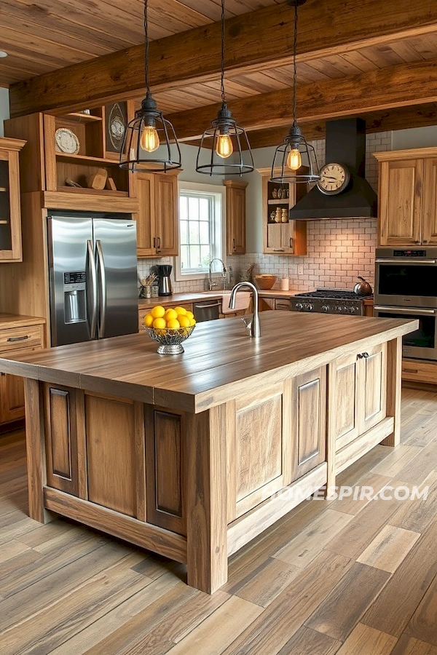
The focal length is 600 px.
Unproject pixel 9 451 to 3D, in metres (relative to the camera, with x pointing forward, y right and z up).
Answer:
(4.47, -1.56, -0.93)

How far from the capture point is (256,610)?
2434mm

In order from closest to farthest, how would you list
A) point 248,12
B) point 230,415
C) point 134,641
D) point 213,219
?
point 134,641 → point 230,415 → point 248,12 → point 213,219

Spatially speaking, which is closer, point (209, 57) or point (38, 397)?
point (38, 397)

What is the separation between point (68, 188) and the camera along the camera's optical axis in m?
5.23

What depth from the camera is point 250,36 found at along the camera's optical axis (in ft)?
12.0

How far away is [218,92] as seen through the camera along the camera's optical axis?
224 inches

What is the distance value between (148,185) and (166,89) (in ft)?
7.67

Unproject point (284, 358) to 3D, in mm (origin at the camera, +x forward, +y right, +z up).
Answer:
(2982, 329, -154)

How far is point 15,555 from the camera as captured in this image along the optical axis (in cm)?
290

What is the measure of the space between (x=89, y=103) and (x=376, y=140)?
3589 mm

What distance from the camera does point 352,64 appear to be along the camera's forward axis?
484 cm

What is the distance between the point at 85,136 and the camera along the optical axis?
5.68 m

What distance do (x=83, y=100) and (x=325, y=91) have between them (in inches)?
84.1

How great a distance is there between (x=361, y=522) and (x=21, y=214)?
3.67 metres

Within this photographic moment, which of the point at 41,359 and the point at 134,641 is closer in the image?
the point at 134,641

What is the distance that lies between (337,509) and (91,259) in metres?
3.05

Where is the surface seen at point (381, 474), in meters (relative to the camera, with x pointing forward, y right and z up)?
(3.95, 1.08, -0.97)

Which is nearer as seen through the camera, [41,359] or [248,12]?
[41,359]

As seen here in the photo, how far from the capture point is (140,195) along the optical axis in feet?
20.9

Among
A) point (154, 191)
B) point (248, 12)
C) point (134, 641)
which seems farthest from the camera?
point (154, 191)

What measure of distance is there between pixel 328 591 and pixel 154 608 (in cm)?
75

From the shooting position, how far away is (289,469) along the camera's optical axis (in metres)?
3.20
